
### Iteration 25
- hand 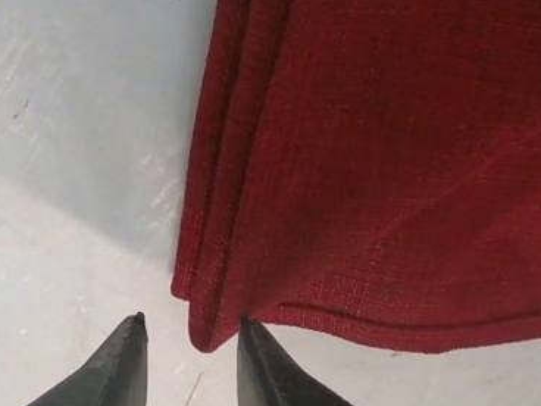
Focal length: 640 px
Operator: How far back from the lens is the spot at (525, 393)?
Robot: about 22.5 cm
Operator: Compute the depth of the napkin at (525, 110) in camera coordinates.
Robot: about 14.0 cm
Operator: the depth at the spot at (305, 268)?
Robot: about 15.8 cm

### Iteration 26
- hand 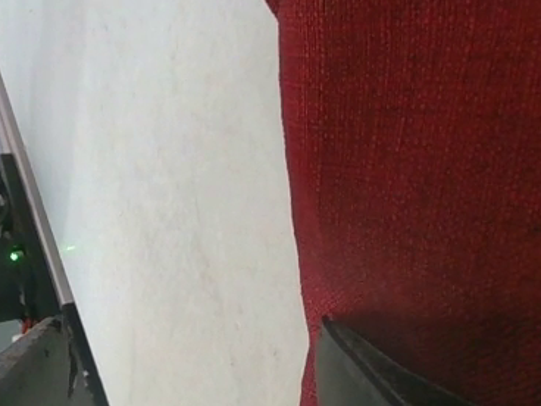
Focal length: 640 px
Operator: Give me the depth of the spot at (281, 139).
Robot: about 17.0 cm
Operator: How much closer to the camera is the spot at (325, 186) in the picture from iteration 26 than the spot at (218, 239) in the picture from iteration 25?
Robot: 2.2 cm
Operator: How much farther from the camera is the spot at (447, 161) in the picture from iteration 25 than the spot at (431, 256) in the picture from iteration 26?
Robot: 2.8 cm
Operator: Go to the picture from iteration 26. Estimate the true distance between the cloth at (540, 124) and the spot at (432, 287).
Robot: about 3.4 cm
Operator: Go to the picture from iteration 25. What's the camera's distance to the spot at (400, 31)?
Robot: about 13.2 cm
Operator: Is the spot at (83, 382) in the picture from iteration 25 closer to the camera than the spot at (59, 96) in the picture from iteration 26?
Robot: yes
